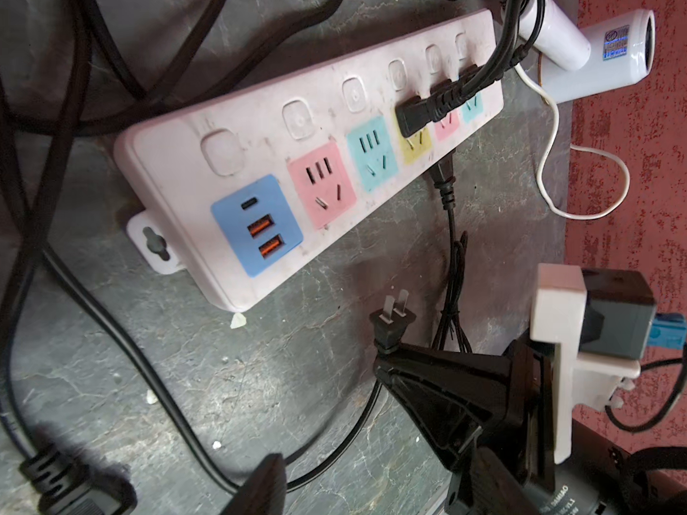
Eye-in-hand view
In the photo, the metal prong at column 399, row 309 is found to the right of the gripper.
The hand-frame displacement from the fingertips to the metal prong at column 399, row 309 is 0.01 metres to the right, 0.02 metres down and 0.12 metres forward.
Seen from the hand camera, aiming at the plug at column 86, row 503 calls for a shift down.
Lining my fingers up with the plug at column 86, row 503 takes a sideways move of 0.11 metres to the left.
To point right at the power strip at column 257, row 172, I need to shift 0.05 metres to the left and 0.06 metres up.
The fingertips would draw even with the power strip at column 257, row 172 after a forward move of 0.09 metres.
